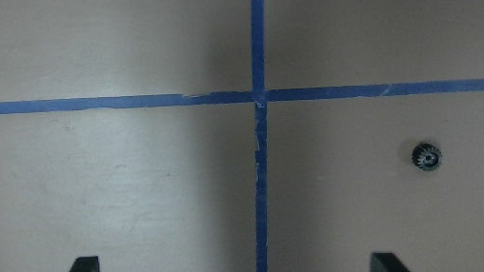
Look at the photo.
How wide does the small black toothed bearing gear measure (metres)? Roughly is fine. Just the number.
0.03

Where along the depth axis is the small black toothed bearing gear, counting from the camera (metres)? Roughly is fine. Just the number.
0.37

